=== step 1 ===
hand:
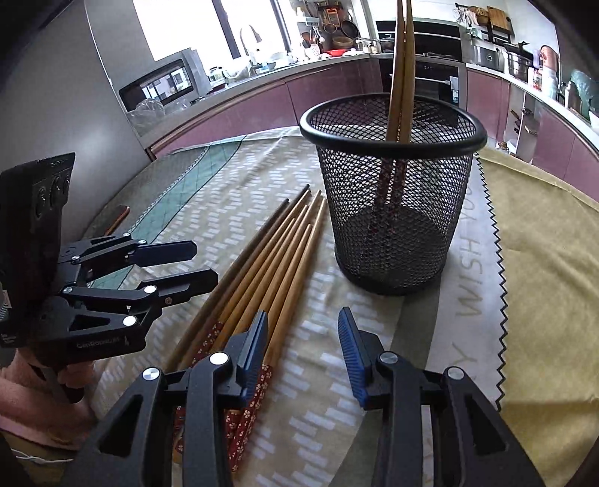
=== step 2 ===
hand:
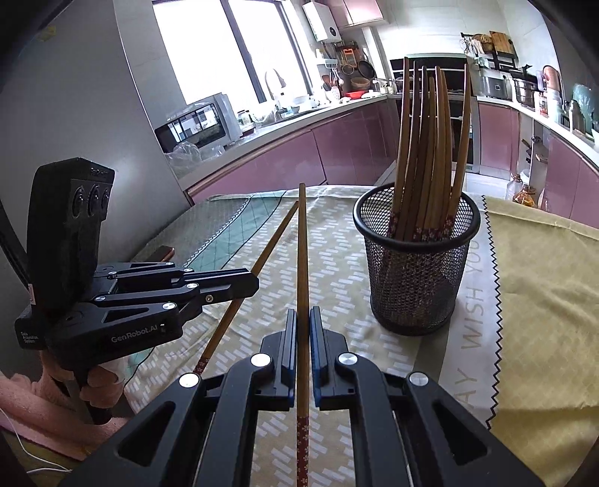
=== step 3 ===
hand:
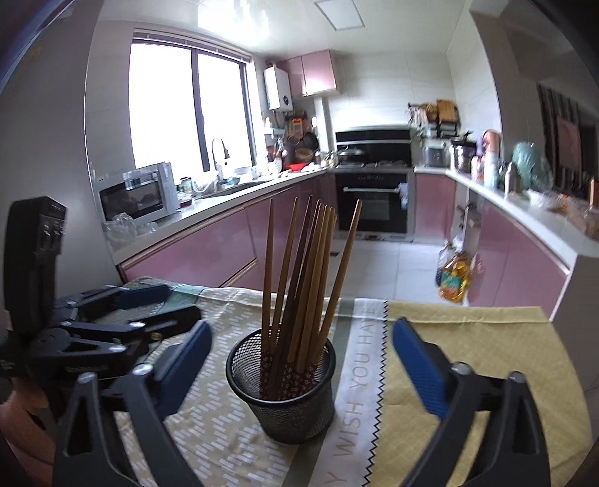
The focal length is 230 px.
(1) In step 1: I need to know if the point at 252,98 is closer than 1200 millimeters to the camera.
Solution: Yes
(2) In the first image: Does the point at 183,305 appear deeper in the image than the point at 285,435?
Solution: Yes
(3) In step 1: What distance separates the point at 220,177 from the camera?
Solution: 296 millimeters
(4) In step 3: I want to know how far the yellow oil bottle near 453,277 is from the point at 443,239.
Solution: 996 millimeters
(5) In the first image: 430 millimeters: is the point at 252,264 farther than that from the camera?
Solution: No
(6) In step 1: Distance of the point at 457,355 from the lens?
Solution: 99 millimeters
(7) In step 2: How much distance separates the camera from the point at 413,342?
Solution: 165 millimeters
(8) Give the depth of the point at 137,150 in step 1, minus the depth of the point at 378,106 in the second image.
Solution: -1210 millimeters
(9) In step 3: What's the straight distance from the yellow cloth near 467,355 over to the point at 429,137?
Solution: 2705 millimeters
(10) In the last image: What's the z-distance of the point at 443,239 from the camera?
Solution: 2098 millimeters
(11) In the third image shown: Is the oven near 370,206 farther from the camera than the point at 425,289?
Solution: Yes
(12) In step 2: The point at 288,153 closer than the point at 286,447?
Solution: No
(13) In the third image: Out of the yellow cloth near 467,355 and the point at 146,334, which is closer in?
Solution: The point at 146,334
